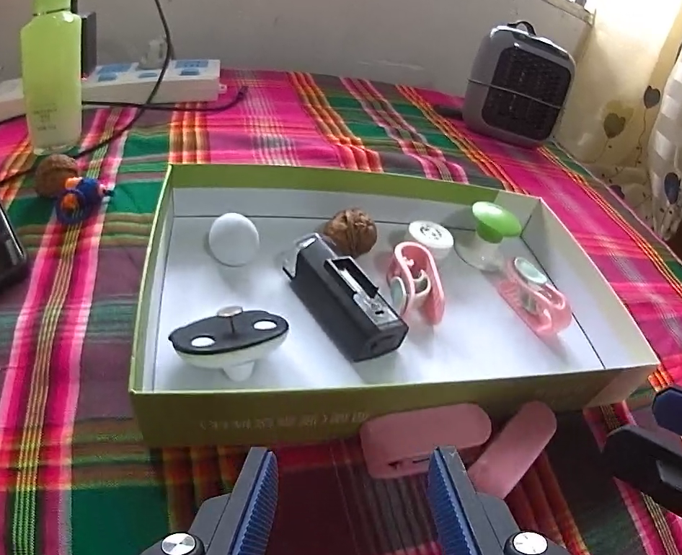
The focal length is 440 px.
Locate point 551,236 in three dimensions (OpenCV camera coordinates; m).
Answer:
(0.140, -0.031, 0.273)

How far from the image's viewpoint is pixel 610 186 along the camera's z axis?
692 mm

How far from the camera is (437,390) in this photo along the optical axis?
0.482ft

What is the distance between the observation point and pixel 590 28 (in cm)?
61.9

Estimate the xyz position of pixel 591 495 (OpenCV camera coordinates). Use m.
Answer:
(0.115, 0.095, 0.160)

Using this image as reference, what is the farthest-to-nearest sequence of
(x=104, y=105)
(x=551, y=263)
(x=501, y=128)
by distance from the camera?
(x=501, y=128), (x=104, y=105), (x=551, y=263)

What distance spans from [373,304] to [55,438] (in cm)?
14.2

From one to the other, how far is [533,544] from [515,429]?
0.300 feet

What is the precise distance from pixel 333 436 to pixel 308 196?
5.68 inches

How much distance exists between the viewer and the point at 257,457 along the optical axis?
0.345ft

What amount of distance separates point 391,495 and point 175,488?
0.079m

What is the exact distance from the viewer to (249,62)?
1.829 ft

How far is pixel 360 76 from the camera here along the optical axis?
2.022ft

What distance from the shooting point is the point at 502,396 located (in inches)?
6.31

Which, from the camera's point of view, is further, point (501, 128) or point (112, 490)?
point (501, 128)

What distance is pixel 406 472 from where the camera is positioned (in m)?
0.148

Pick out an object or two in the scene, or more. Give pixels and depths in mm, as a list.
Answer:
- walnut (350, 229): 228 mm
- white knob (232, 238): 211 mm
- shallow green box (280, 414): 139 mm
- power strip (150, 79): 364 mm
- green bottle (50, 58): 241 mm
- grey heater (517, 85): 428 mm

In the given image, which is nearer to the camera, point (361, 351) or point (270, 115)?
point (361, 351)
